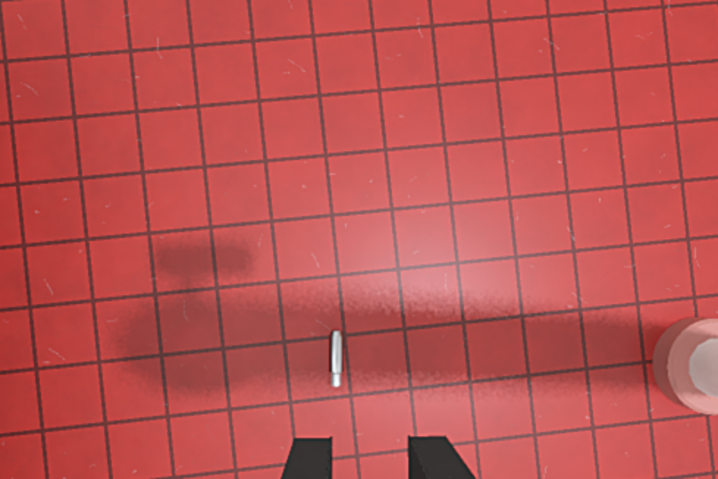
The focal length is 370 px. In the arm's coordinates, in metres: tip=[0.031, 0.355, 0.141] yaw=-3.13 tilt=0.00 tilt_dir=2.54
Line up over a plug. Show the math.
Plug: pixel (335, 357)
Going straight down, the gripper lands at: (353, 360)
Error right in the picture ≈ -0.017 m
Error up in the picture ≈ 0.005 m
Picture right, in the arm's axes = (cos(yaw), sin(yaw)) = (cos(-3.13), sin(-3.13)) = (-1.000, -0.012)
Picture up, in the arm's axes = (-sin(yaw), cos(yaw)) = (0.012, -1.000)
Move = error right × picture right + error up × picture up = -0.017 × (-1.000, -0.012) + 0.005 × (0.012, -1.000) = (0.017, -0.005) m
New position = tip + move = (0.031, 0.355) + (0.017, -0.005) = (0.048, 0.350) m
Distance to move = √(0.017² + (-0.005)²) = 0.018 m
Lined up before the move (within 0.02 m)? 0.018 < 0.02, so yes
